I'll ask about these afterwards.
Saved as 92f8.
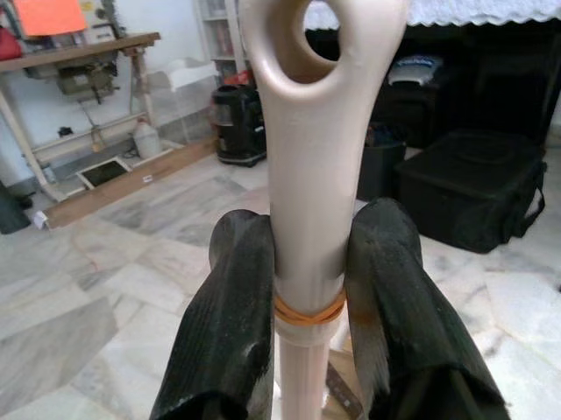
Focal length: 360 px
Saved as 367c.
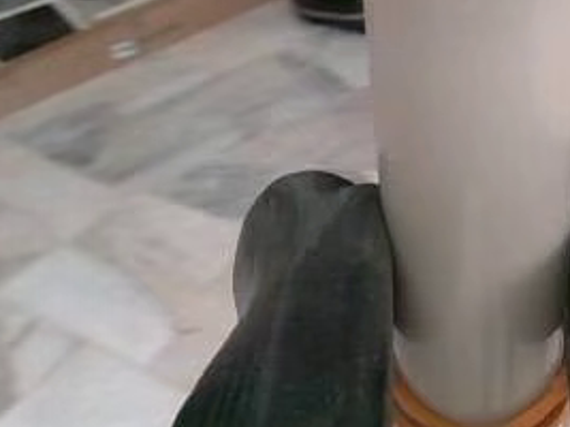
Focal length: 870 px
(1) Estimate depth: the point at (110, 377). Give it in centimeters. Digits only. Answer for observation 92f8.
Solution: 95.5
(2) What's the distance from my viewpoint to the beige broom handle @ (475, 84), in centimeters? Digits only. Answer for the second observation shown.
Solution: 7.4
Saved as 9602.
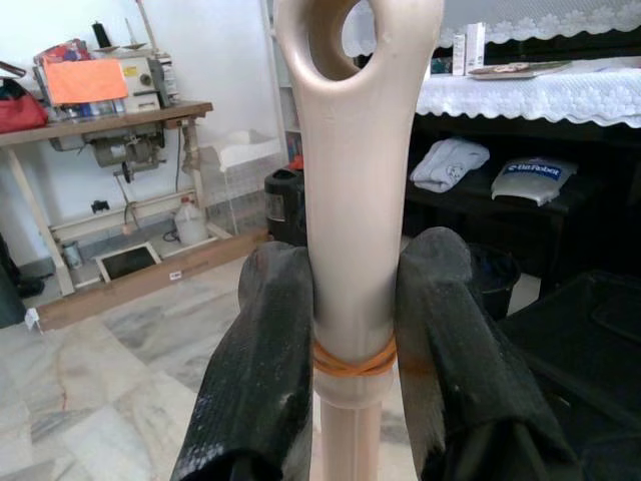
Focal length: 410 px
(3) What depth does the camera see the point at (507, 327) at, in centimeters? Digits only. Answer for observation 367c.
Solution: 9.1
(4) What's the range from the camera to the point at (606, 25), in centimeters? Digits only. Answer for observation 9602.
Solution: 108.5
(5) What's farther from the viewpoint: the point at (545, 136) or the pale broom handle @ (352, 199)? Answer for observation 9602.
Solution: point at (545, 136)
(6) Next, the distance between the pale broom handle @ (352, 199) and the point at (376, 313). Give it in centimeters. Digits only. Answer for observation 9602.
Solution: 2.8
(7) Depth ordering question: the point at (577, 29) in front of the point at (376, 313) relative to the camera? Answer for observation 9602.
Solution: Nope
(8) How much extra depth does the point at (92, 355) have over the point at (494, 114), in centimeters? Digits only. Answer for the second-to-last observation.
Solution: 118.2
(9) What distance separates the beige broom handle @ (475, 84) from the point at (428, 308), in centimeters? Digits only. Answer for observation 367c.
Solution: 2.8
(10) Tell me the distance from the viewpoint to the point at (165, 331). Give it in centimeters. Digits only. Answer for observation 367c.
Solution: 126.4
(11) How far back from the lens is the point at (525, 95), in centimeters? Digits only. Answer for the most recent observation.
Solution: 105.1
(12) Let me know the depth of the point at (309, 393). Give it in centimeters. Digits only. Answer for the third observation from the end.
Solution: 14.6
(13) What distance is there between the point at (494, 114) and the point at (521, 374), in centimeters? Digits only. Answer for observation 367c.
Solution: 3.5
